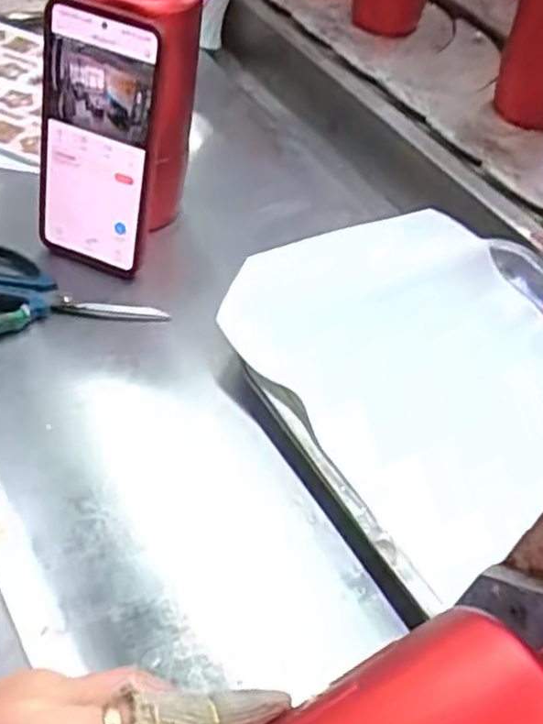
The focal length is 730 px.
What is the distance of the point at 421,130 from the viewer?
71.1cm

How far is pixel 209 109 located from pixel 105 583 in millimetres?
576

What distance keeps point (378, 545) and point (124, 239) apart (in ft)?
0.915

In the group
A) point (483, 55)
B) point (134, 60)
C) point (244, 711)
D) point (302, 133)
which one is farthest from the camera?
point (483, 55)

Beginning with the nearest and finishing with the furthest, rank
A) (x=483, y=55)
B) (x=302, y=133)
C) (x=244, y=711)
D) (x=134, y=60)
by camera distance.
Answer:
1. (x=244, y=711)
2. (x=134, y=60)
3. (x=302, y=133)
4. (x=483, y=55)

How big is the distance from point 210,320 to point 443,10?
604mm

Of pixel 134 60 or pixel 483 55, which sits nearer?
pixel 134 60

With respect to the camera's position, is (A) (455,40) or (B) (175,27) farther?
(A) (455,40)

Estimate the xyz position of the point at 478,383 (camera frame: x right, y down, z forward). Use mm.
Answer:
(168, 19, 604)

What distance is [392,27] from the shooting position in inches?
33.70

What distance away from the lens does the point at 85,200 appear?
0.518 m

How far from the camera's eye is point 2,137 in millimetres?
650

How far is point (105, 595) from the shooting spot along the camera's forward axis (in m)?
0.368

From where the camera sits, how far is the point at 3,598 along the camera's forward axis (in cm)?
35.7

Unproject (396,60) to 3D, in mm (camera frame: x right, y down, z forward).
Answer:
(132, -316, 808)

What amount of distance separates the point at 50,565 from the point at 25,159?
0.387 metres

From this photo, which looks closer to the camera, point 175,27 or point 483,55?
point 175,27

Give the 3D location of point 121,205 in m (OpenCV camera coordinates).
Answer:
(-0.104, -0.107, 0.513)

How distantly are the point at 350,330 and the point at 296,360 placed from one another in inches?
1.94

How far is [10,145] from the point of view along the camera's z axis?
64.2cm

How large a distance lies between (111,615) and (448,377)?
34.3cm

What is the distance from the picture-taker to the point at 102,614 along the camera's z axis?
0.362 meters

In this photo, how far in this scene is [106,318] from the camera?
1.674 ft
